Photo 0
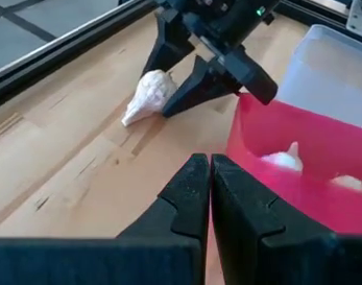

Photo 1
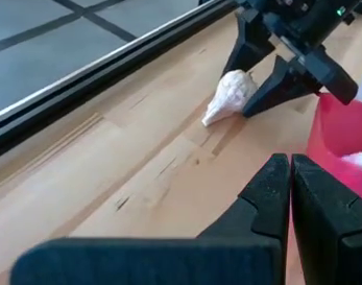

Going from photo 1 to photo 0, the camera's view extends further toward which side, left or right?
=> Right
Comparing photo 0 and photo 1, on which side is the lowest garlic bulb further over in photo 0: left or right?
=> Left
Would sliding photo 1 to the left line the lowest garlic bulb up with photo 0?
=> Yes
